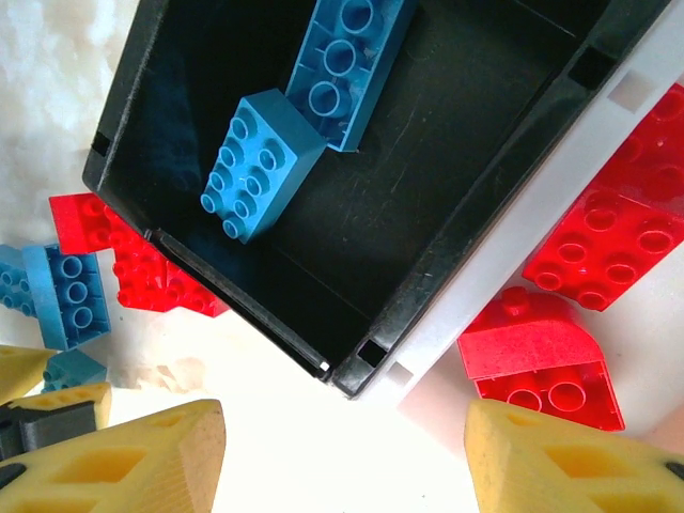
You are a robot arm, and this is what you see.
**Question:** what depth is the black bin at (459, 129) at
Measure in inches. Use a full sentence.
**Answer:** From the lens, the black bin at (459, 129) is about 6.8 inches away.

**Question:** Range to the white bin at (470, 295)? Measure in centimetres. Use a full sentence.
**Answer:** The distance between the lens and the white bin at (470, 295) is 11.1 centimetres.

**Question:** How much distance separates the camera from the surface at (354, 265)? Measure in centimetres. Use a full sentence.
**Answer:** The camera sees the surface at (354, 265) at a depth of 20.4 centimetres.

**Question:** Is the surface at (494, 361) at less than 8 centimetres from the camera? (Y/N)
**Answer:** N

